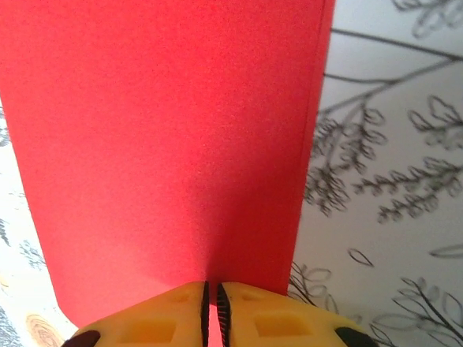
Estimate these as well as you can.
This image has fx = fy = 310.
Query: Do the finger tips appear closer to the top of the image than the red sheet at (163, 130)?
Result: No.
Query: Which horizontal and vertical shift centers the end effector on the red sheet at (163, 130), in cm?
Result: Translate 1 centimetre to the left and 5 centimetres up.
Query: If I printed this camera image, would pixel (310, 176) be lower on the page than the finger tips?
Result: No.
